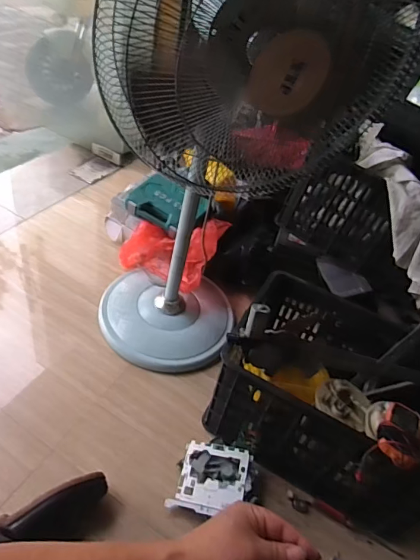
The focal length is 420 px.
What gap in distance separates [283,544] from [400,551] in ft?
2.36

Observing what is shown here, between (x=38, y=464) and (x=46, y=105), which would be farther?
(x=46, y=105)

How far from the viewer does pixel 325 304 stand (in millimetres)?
1096

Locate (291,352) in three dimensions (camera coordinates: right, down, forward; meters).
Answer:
(0.174, 0.154, 0.919)

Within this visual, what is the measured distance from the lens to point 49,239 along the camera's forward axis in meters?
1.46

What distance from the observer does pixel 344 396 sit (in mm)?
923

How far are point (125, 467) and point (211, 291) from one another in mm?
589

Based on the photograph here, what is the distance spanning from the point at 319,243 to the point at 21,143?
154.7cm

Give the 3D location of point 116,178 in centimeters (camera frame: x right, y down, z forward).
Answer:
(-41.0, -44.7, 180.0)

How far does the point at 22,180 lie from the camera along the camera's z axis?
1.68 metres

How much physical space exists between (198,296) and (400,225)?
0.61m

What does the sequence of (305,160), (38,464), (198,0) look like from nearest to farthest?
(198,0)
(305,160)
(38,464)

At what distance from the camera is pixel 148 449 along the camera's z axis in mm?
985

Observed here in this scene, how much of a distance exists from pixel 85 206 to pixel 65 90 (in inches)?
40.79

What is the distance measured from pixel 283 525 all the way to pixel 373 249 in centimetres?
85.5

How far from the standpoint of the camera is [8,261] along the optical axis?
1346mm

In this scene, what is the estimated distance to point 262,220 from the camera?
146.7 cm

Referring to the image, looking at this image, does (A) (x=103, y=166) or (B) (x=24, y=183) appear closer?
(B) (x=24, y=183)

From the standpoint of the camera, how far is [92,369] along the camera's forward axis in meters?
1.11

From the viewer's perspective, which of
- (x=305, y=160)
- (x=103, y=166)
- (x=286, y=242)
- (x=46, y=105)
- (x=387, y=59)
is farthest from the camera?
(x=46, y=105)

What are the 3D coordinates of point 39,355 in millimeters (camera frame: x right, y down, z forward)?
(-454, 198, 1106)

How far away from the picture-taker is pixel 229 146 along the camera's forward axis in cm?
80.6

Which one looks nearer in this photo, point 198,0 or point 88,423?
point 198,0
